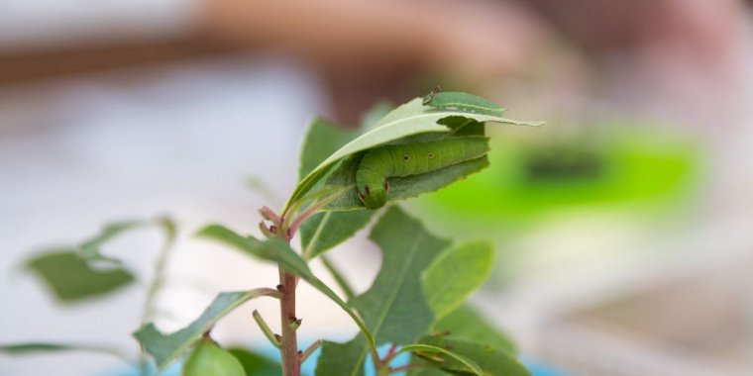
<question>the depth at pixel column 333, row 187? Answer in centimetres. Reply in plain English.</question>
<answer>Pixel column 333, row 187 sits about 39 centimetres away.</answer>
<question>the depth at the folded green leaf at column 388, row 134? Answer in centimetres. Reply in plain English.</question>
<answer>The folded green leaf at column 388, row 134 sits about 36 centimetres away.</answer>
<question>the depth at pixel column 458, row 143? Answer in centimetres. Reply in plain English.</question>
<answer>Pixel column 458, row 143 sits about 39 centimetres away.</answer>
